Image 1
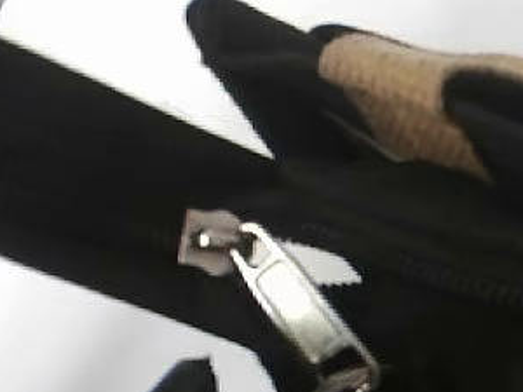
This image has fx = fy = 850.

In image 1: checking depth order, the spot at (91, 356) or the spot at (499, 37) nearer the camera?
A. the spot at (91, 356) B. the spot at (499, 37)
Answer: B. the spot at (499, 37)
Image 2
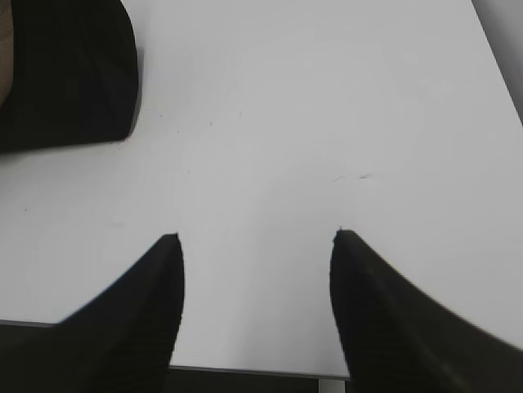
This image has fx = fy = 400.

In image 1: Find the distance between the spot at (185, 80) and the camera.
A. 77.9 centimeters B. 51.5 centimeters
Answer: B. 51.5 centimeters
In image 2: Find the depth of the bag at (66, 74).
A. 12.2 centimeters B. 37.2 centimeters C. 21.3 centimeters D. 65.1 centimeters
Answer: B. 37.2 centimeters
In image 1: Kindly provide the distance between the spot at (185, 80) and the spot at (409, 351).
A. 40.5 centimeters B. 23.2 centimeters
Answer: A. 40.5 centimeters
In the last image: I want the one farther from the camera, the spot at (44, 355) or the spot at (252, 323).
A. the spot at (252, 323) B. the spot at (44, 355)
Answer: A. the spot at (252, 323)
